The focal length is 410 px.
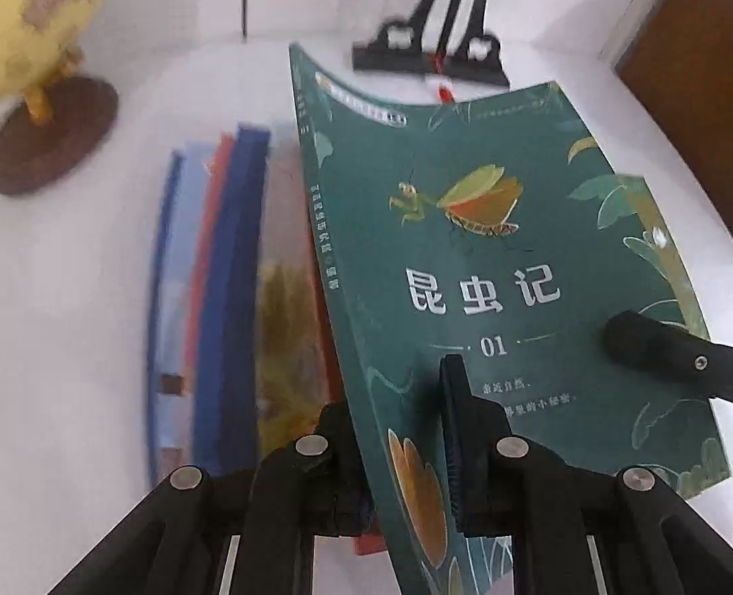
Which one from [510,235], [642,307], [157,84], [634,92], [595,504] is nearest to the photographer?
[595,504]

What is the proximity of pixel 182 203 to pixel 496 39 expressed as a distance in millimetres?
316

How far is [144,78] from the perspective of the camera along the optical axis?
0.300 meters

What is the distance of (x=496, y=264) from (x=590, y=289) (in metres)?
0.041

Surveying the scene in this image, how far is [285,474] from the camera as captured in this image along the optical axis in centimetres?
7.5

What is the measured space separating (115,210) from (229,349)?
146mm

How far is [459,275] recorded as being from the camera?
0.162 meters

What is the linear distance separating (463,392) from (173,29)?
1.342 feet

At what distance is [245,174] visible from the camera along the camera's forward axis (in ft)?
0.748

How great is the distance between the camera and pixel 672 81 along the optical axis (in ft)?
1.243

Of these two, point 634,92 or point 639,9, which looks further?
point 634,92

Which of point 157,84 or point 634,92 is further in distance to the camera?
point 634,92

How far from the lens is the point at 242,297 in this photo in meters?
0.195

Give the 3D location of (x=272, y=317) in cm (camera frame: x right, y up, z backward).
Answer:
(-4.4, -1.0, -19.0)

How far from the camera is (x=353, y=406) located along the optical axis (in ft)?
0.289

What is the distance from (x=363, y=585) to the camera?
16.9cm

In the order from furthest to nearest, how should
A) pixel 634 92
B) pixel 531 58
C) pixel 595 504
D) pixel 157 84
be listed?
pixel 634 92
pixel 531 58
pixel 157 84
pixel 595 504

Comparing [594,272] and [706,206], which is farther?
[706,206]

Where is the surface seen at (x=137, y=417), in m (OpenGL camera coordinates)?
(-0.123, -0.065, -0.190)

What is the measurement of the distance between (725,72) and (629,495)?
53.4 centimetres

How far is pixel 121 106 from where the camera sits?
0.281 metres

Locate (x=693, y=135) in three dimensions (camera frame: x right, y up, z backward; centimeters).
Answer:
(41.3, 20.0, -37.2)

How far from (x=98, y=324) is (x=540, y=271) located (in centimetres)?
23.7
